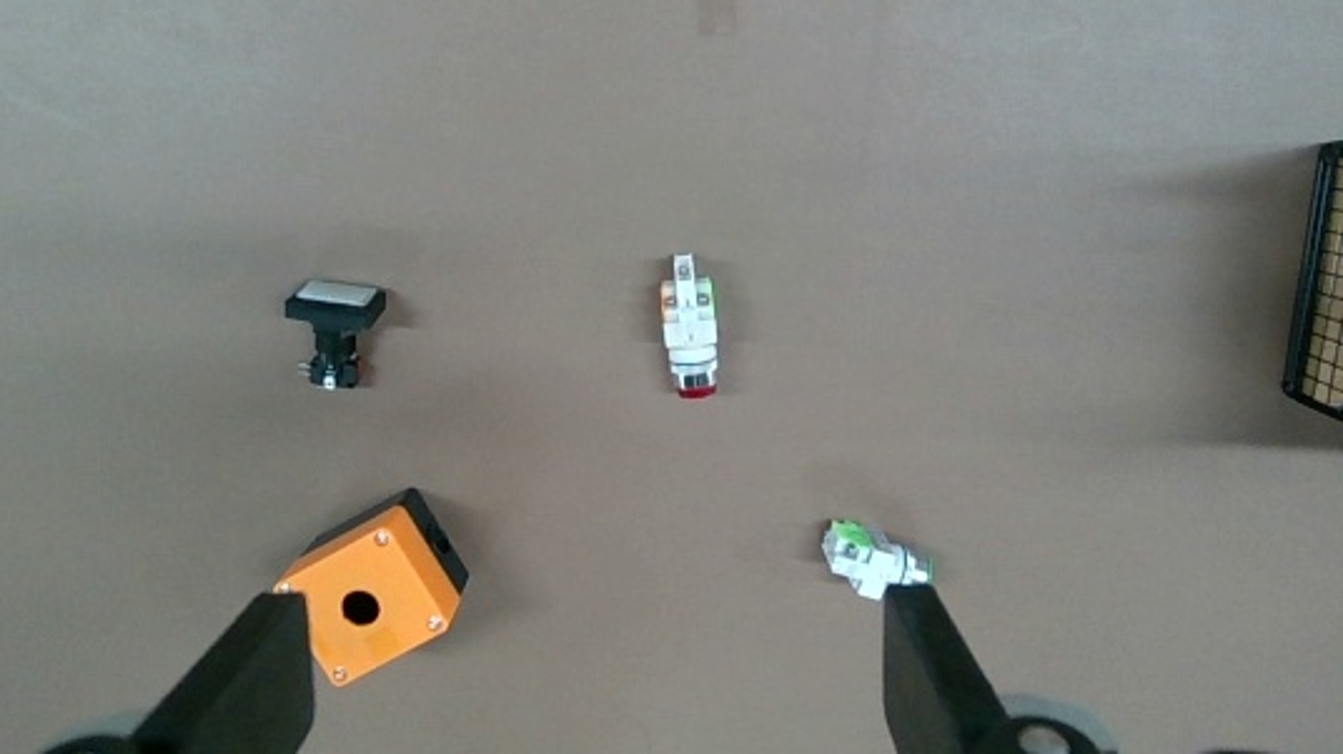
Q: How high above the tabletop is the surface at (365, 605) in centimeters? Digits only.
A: 5.6
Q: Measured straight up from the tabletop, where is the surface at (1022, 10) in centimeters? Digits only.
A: 0.0
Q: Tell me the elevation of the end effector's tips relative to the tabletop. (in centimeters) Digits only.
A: 42.1
